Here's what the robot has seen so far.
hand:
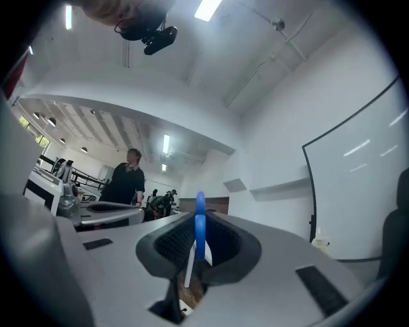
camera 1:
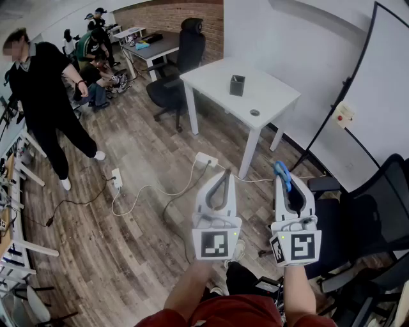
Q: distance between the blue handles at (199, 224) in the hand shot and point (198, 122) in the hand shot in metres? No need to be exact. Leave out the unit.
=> 1.5
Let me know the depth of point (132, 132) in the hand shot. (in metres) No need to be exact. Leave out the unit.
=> 3.6
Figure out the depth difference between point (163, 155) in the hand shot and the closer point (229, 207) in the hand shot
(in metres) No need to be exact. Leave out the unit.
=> 2.2
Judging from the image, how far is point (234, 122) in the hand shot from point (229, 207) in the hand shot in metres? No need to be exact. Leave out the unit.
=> 1.6
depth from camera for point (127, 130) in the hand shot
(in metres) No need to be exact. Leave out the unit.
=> 3.6
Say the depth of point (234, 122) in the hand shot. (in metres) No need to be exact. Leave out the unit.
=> 1.8
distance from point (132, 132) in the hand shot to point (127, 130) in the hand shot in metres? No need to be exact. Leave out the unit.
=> 0.3
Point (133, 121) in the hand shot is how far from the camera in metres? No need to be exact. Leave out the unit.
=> 2.8
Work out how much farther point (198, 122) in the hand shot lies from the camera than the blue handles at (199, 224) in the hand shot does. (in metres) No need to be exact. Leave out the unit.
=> 1.3
